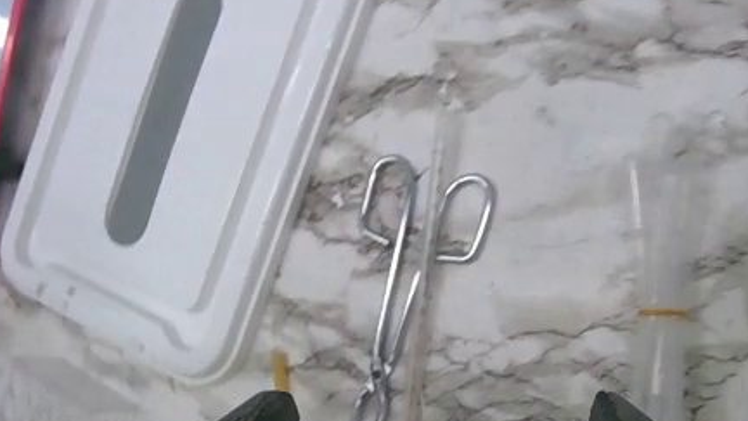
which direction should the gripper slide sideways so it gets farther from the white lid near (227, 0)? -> right
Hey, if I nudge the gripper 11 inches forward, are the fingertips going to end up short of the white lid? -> yes
